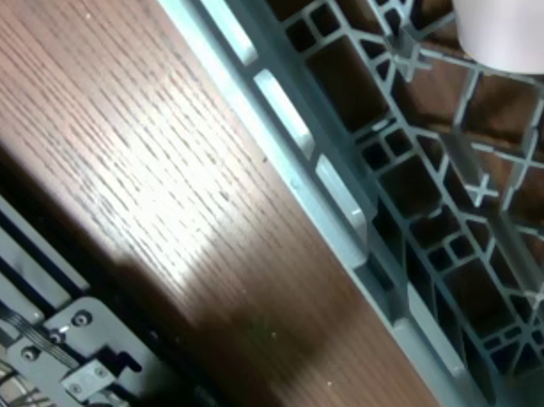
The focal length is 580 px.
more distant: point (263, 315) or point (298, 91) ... Point (263, 315)
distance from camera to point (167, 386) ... 34 cm
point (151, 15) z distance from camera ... 30 cm
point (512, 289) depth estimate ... 30 cm
